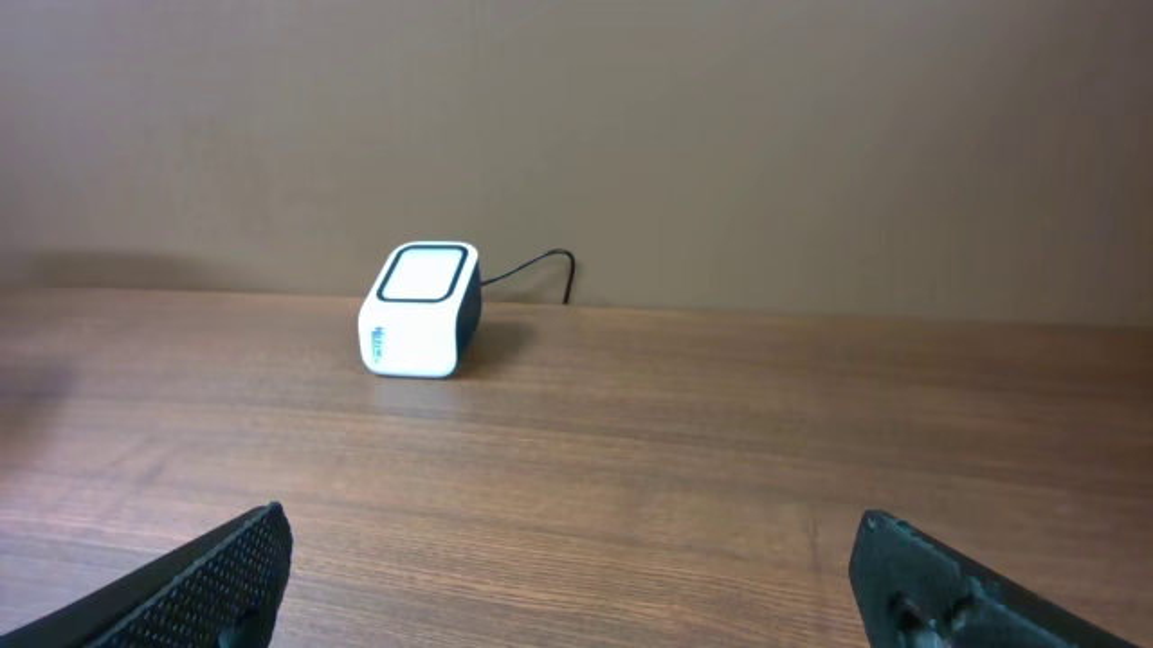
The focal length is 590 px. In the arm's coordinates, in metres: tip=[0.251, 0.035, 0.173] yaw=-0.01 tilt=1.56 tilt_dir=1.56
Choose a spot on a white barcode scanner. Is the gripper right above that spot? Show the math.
White barcode scanner: pixel (418, 321)
Going straight down, the gripper lands: below the picture
Error right in the picture ≈ -0.135 m
Error up in the picture ≈ 0.373 m
Picture right, in the arm's axes = (cos(yaw), sin(yaw)) = (cos(-0.01), sin(-0.01)) = (1.000, -0.010)
Picture up, in the arm's axes = (-sin(yaw), cos(yaw)) = (0.010, 1.000)
Move = error right × picture right + error up × picture up = -0.135 × (1.000, -0.010) + 0.373 × (0.010, 1.000) = (-0.131, 0.374) m
New position = tip + move = (0.251, 0.035) + (-0.131, 0.374) = (0.120, 0.409) m
Distance to move = √((-0.131)² + 0.374²) = 0.396 m
Lined up (within 0.02 m)? 0.396 ≥ 0.02, so no
